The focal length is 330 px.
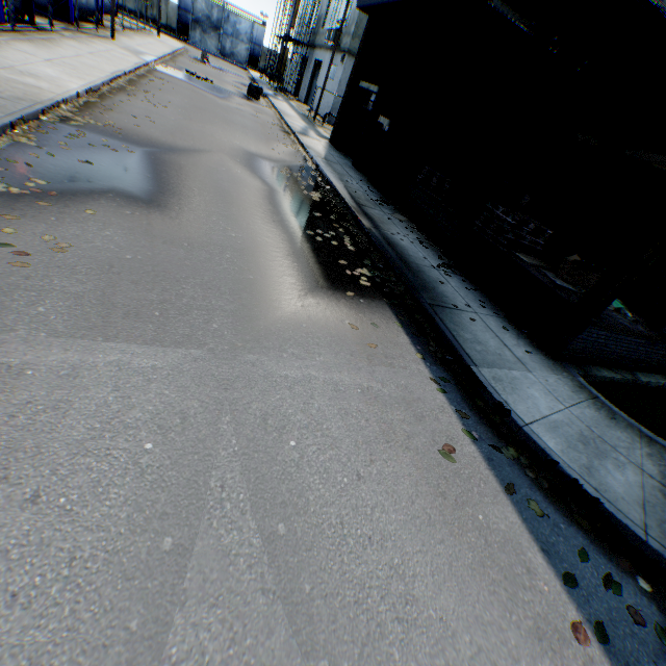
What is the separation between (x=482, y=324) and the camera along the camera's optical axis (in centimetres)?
689

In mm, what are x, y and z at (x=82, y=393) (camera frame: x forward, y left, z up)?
(2916, 2192, -533)

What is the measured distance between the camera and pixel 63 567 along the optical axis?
2.04 metres

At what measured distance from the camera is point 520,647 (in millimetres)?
2627

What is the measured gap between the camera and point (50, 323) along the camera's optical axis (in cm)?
335

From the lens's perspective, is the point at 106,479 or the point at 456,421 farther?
the point at 456,421

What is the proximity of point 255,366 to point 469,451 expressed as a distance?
283cm

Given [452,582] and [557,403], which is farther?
[557,403]

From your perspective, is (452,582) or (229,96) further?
(229,96)

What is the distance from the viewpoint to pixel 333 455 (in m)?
3.37

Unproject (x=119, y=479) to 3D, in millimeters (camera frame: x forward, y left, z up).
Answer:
(2514, 1614, -1104)

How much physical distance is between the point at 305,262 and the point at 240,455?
4.34 metres

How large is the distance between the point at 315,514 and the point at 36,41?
18.7 metres

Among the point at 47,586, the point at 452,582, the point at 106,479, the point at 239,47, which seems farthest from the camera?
the point at 239,47

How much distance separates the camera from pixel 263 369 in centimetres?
393

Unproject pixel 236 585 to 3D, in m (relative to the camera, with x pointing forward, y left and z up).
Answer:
(2.28, 0.66, -1.73)

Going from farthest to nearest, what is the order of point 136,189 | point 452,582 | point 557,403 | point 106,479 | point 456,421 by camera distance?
point 136,189 > point 557,403 > point 456,421 > point 452,582 > point 106,479

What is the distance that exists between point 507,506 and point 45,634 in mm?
3969

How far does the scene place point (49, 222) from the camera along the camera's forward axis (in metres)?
4.60

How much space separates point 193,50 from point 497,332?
5258 centimetres

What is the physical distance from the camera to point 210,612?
2.13 meters

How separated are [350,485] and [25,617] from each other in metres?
2.29

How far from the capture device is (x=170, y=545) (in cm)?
231
